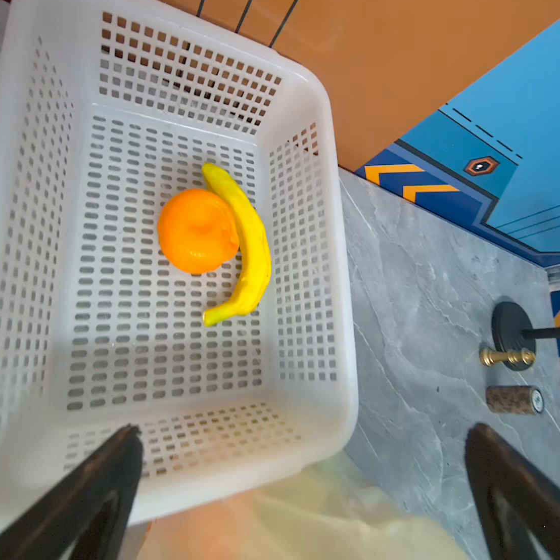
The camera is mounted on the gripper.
is the orange thinner than 0.09m across
[a] No
[b] Yes
b
Where along the depth axis is the white basket, counting from the camera?
[a] 0.107m
[b] 0.191m
[c] 0.340m
c
Could you work out the distance between the white basket at (133,93) and the orange at (197,224)?
[a] 0.264m
[b] 0.148m
b
